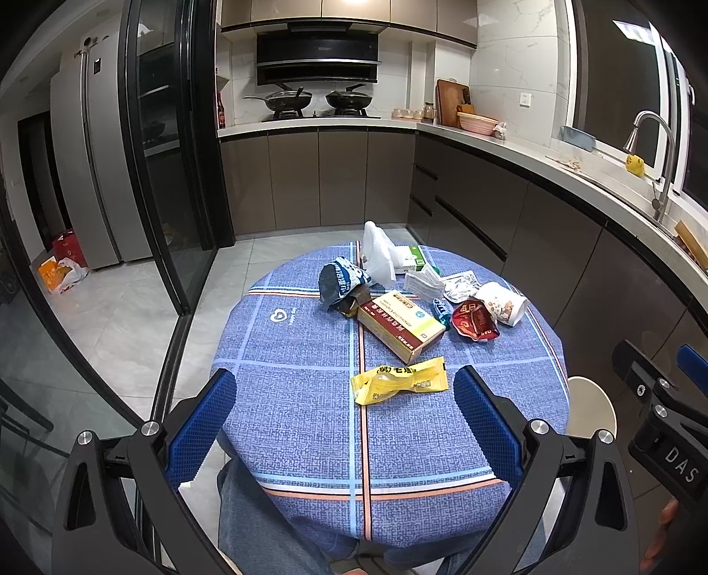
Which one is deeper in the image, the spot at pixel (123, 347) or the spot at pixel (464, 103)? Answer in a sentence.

The spot at pixel (464, 103) is more distant.

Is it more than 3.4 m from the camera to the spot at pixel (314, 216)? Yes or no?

No.

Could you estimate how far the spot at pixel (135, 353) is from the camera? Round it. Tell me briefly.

Somewhere near 1.0 m.

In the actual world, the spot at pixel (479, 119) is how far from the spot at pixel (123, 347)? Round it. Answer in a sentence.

I get 2.4 m.

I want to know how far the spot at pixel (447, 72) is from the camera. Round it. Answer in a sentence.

I'd say 1.4 m.

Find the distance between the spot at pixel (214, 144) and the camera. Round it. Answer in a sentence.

I'd estimate 1.3 m.

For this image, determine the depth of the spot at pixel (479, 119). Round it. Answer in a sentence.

The camera is 1.3 m from the spot at pixel (479, 119).

